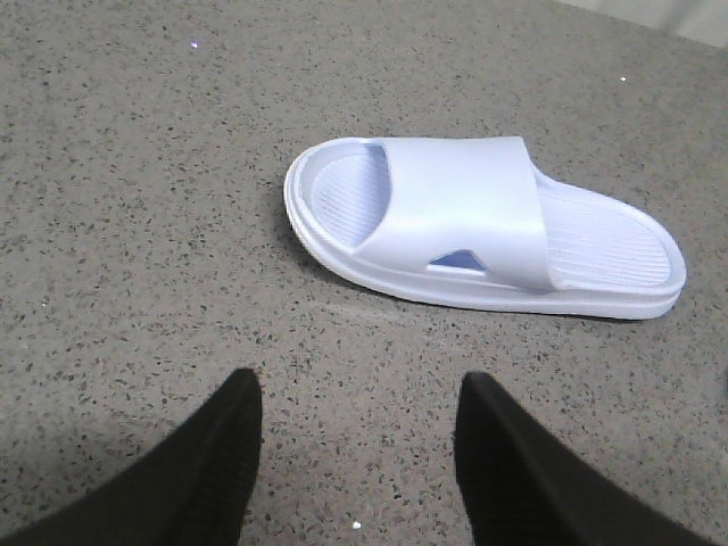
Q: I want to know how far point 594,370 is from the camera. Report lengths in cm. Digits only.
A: 30.4
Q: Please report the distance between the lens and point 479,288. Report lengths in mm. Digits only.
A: 285
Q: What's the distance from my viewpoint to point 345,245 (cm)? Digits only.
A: 26.4
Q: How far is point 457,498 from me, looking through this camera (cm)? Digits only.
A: 24.1
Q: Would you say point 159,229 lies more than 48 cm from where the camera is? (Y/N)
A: N
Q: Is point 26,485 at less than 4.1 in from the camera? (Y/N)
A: N
